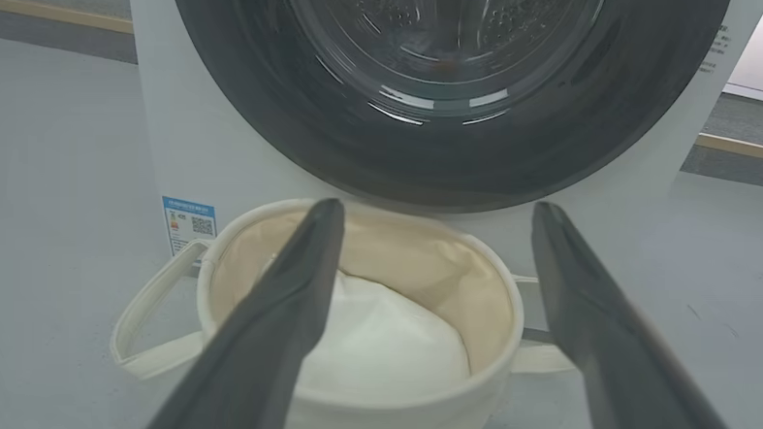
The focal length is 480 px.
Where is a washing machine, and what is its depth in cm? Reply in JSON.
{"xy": [446, 5], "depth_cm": 49.9}
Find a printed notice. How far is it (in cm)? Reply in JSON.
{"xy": [187, 215], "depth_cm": 63.6}
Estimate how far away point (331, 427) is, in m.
0.382
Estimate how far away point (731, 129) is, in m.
1.278
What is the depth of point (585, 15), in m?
0.462
